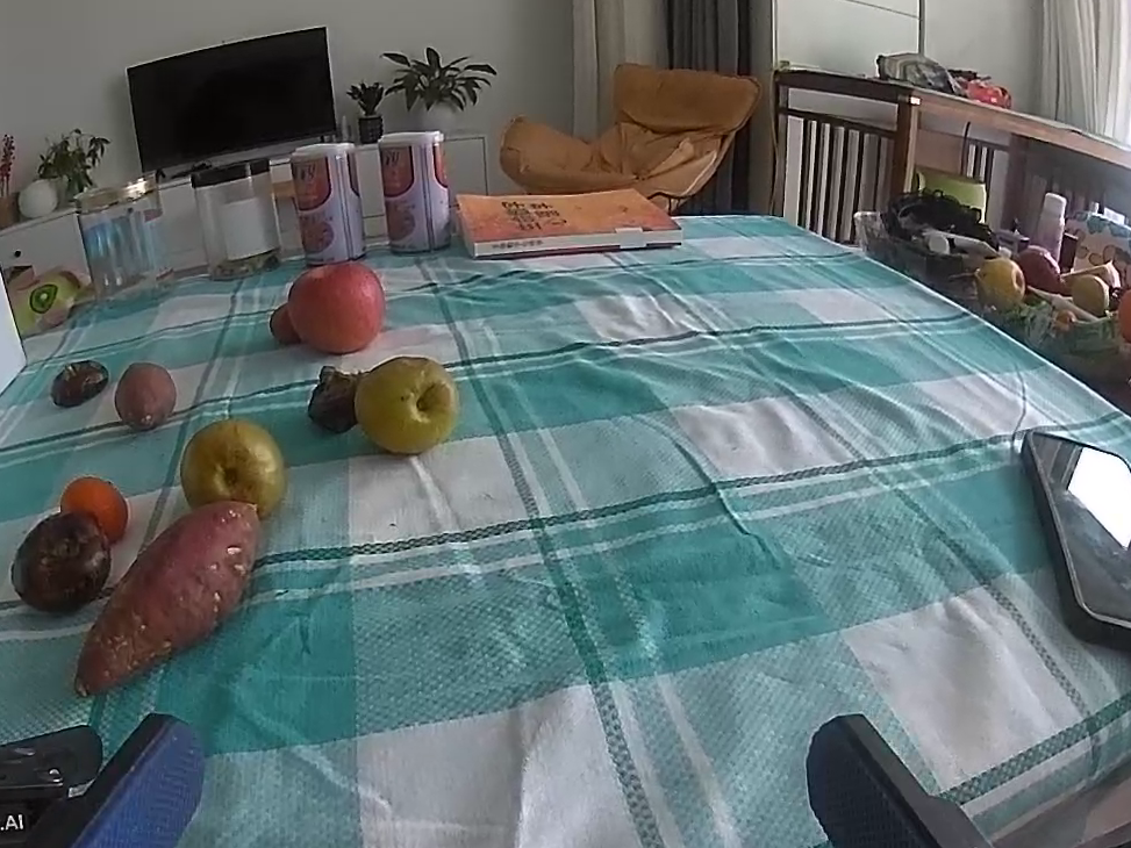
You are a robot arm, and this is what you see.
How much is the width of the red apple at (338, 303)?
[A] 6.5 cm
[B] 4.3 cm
A

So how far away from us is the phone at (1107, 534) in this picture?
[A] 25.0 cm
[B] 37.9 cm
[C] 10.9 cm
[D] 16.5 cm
A

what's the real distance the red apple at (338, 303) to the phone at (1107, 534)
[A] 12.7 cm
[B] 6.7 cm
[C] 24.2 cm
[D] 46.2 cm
D

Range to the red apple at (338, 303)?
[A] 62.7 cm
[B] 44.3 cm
B

